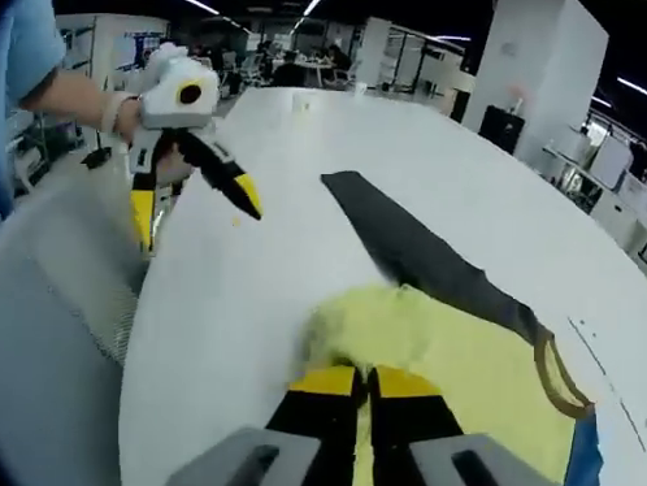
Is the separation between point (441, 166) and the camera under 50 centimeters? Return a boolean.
false
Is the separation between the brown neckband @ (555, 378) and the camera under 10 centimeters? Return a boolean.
false
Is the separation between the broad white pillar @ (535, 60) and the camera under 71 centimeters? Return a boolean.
false
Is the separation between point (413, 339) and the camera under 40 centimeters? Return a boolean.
true
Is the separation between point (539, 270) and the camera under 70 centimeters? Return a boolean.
true
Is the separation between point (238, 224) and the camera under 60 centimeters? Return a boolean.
true
